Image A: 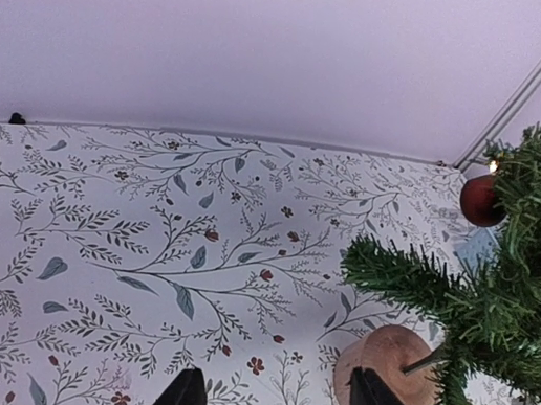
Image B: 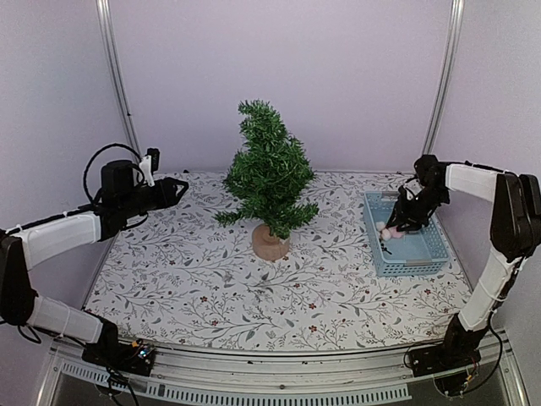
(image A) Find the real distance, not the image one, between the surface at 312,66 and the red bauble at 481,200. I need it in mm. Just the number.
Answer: 329
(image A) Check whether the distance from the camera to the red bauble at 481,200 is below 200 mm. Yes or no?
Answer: no
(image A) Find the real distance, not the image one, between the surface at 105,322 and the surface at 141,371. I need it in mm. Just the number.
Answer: 54
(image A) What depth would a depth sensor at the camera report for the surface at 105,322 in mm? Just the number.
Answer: 280
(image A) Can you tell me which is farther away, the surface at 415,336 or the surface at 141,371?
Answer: surface at 415,336
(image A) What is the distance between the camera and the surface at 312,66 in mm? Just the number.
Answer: 503
